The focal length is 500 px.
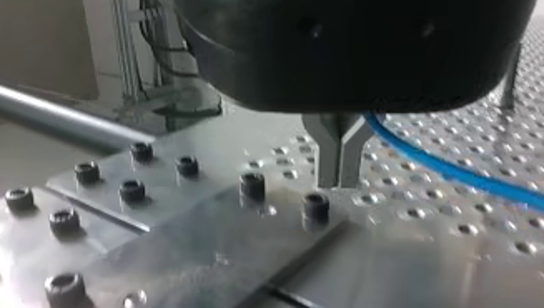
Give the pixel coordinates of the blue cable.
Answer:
[516, 195]

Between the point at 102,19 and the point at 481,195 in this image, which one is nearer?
the point at 481,195

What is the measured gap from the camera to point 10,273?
16.3 centimetres

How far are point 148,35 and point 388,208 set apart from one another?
1.938 metres

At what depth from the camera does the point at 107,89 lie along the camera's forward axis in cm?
258.9

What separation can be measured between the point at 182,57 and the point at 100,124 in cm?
178.6

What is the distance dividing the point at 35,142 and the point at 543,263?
2218 millimetres

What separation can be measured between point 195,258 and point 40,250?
0.181ft

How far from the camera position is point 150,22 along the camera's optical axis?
1981 millimetres

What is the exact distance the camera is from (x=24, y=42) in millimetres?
2323

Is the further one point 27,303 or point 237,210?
point 237,210

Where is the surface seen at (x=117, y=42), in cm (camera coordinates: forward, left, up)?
(190.6, 56.9, 41.2)

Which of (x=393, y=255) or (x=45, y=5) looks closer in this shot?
(x=393, y=255)

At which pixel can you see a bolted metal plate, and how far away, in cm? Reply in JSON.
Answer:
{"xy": [192, 243], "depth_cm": 16.9}

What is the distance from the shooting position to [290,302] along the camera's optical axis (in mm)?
149

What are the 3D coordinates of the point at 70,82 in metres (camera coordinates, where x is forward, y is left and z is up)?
(2.528, 0.977, 0.349)

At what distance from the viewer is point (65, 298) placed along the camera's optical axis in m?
0.139

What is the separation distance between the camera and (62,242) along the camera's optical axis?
180 millimetres

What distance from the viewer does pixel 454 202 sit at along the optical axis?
20.3 cm
